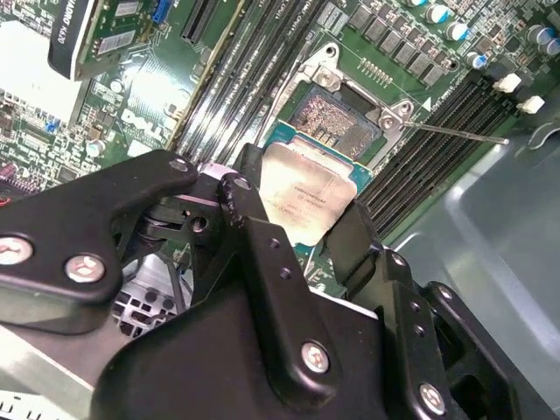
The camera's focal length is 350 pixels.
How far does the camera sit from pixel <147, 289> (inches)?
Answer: About 12.3 inches from the camera.
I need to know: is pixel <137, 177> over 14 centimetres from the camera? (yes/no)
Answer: no
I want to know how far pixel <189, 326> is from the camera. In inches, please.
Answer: Its depth is about 2.6 inches.
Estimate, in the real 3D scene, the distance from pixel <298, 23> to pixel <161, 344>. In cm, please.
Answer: Somewhere around 17.7 centimetres.
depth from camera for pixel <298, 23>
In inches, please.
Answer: 7.2 inches or so.
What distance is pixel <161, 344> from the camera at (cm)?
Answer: Pixel <161, 344> sits about 5.9 centimetres away.
